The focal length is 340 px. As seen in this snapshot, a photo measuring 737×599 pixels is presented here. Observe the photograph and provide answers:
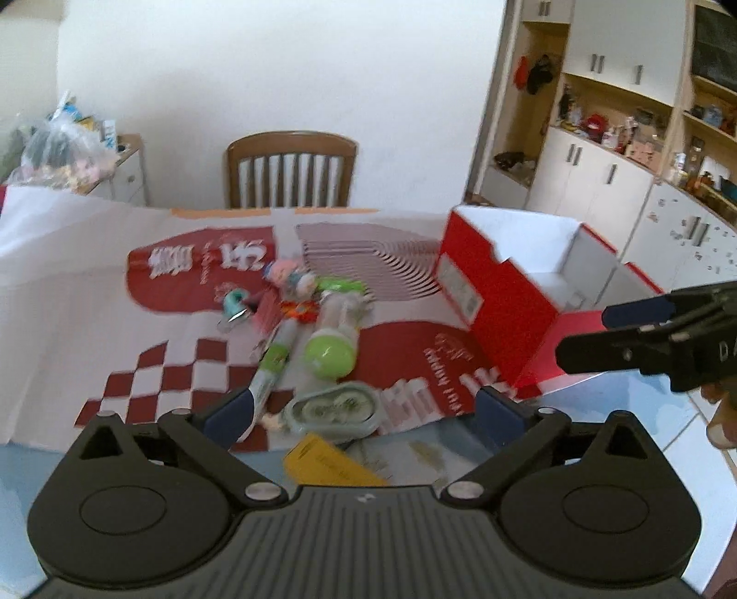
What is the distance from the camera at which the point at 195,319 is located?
34.8 centimetres

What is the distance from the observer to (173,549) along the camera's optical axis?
3.9 centimetres

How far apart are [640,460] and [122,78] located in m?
1.38

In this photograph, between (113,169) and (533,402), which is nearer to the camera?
(533,402)

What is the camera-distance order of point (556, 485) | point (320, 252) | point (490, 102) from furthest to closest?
point (490, 102) → point (320, 252) → point (556, 485)

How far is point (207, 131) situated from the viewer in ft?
3.22

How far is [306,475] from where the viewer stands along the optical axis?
21.5 centimetres

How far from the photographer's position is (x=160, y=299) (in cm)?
36.4

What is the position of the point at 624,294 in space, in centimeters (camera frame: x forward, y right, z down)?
(42.9, 40.7, -2.1)

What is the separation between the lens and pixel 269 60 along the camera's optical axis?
0.89 metres

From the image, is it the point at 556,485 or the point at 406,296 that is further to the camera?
the point at 406,296

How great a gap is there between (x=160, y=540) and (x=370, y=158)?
4.373ft

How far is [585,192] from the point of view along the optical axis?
194.4 centimetres

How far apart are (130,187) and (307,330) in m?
0.93

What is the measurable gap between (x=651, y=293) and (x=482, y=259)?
293 millimetres

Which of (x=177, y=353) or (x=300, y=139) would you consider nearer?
(x=177, y=353)

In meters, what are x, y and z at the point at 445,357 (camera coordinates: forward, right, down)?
(0.358, 0.085, 0.053)

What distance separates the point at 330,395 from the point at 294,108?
3.542ft

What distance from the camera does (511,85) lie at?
245.3cm

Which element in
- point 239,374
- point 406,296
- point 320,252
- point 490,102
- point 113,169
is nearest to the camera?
point 239,374

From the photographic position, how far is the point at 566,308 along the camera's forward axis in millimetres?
451

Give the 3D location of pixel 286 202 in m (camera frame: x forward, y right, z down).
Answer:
(1.227, -0.294, -0.394)

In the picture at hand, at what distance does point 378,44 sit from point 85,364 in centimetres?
123.5
